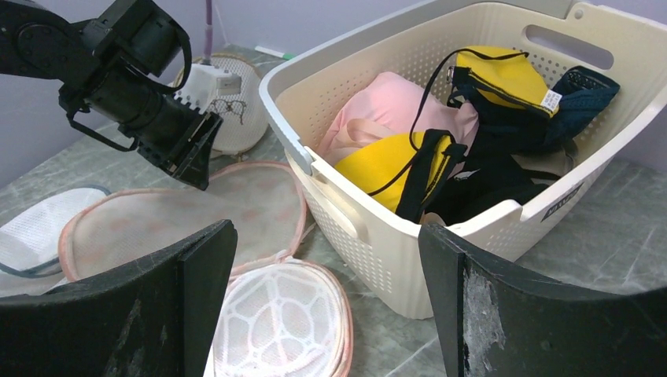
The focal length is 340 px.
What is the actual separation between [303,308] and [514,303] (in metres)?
0.33

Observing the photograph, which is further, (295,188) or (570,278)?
(295,188)

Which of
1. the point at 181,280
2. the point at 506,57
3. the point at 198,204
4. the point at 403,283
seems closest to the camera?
the point at 181,280

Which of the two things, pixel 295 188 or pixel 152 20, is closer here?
pixel 152 20

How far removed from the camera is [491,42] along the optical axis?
1.580ft

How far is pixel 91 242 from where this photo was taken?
0.41 m

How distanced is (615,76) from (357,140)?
30.2cm

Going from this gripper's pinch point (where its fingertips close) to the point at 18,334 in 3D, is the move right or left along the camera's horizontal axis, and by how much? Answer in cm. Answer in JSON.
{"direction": "left", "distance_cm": 4.2}

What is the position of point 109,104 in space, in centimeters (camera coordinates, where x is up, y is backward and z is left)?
(8.3, -34.0, 23.2)

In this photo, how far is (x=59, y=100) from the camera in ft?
1.08

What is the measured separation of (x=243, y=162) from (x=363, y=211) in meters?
0.35

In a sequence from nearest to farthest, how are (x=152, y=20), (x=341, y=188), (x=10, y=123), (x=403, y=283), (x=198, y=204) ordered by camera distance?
1. (x=341, y=188)
2. (x=403, y=283)
3. (x=152, y=20)
4. (x=198, y=204)
5. (x=10, y=123)

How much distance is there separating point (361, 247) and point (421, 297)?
0.07 m

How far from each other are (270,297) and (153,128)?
0.768 feet

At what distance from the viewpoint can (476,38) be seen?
481mm

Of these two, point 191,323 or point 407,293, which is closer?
point 191,323

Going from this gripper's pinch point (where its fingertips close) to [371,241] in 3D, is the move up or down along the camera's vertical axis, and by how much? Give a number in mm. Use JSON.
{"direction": "down", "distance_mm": 27}

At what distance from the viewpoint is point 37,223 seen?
1.524ft

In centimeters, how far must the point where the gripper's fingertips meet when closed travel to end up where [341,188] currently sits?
9.7

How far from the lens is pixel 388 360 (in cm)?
34.2

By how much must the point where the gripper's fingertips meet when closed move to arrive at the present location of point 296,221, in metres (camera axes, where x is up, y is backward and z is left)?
(-0.028, -0.316, 0.054)

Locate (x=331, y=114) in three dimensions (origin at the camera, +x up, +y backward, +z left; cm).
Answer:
(8.7, -41.1, 1.0)

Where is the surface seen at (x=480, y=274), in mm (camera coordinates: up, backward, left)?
(-22, -85, -35)

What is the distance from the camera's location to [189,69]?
0.41 m

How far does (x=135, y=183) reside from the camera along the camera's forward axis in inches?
21.41

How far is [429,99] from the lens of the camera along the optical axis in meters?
0.39

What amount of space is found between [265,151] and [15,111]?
1.396ft
